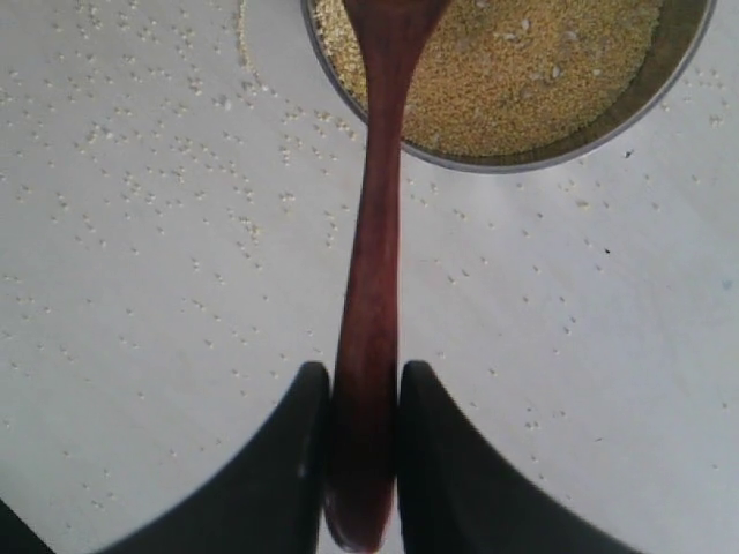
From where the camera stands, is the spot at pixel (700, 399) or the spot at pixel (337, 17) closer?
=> The spot at pixel (337, 17)
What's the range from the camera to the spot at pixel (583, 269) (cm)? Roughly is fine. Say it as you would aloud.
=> Twenty-seven centimetres
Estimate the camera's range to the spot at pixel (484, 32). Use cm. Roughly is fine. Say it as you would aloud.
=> Twenty-two centimetres
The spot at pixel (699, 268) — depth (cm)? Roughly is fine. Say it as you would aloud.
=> Twenty-seven centimetres
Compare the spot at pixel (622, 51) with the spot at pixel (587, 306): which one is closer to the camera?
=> The spot at pixel (622, 51)
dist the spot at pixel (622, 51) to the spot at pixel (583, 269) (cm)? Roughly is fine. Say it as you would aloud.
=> Ten centimetres
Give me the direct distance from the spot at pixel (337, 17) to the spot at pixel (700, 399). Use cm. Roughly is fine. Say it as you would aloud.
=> Twenty-four centimetres
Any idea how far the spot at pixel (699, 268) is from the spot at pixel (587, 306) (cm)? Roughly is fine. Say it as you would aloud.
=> Five centimetres
